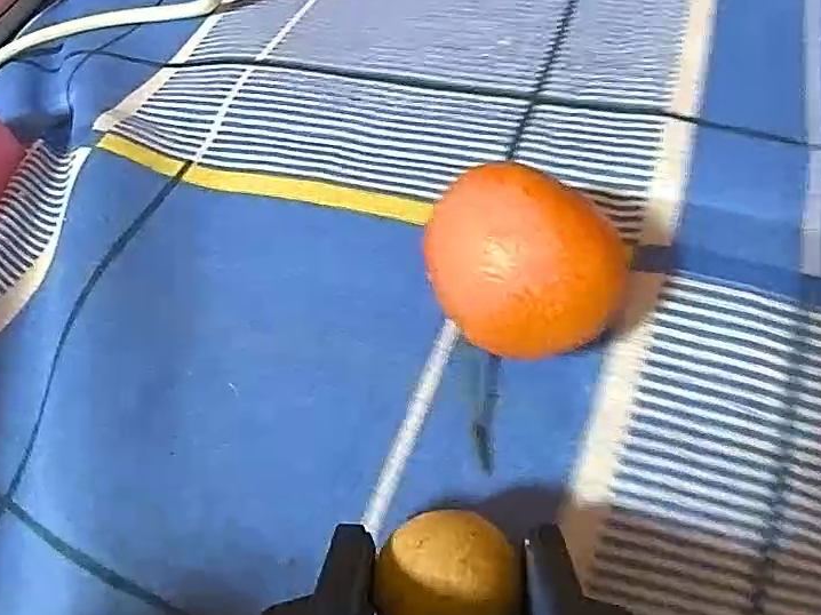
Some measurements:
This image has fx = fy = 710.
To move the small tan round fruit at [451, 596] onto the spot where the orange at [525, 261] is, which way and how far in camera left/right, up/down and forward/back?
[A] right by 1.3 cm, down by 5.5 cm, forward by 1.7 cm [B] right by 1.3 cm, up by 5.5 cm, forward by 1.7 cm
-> [B] right by 1.3 cm, up by 5.5 cm, forward by 1.7 cm
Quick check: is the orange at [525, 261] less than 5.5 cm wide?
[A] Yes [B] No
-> [A] Yes
